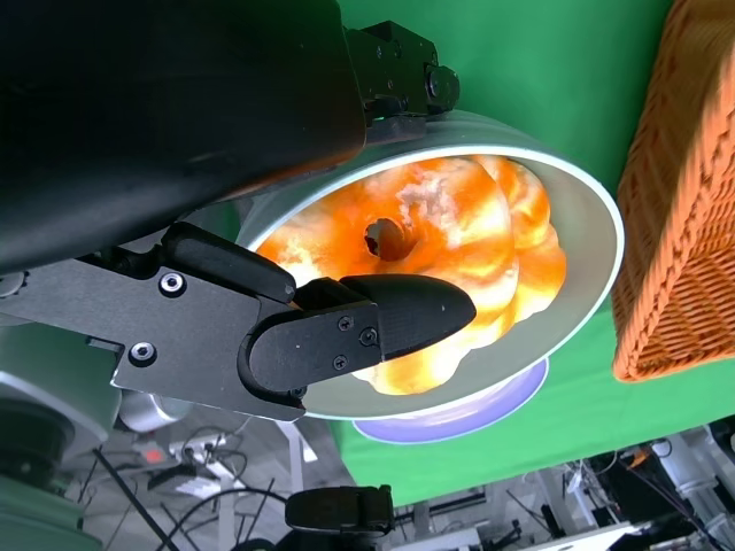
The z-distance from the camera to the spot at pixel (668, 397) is 23.8 in.
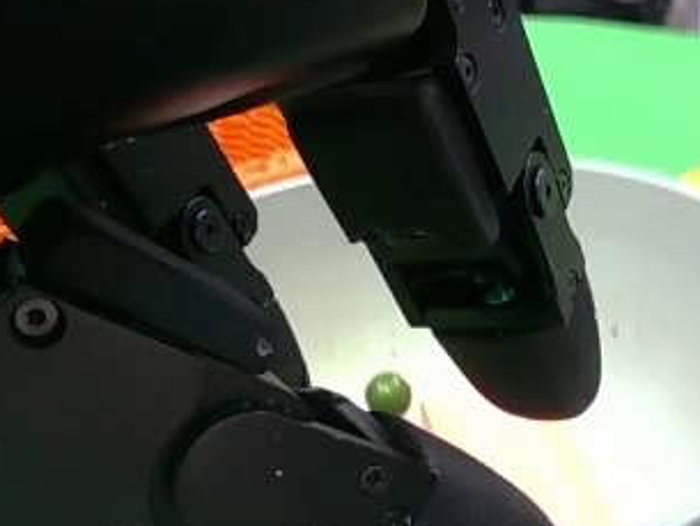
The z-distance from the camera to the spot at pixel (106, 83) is 2.7 in.
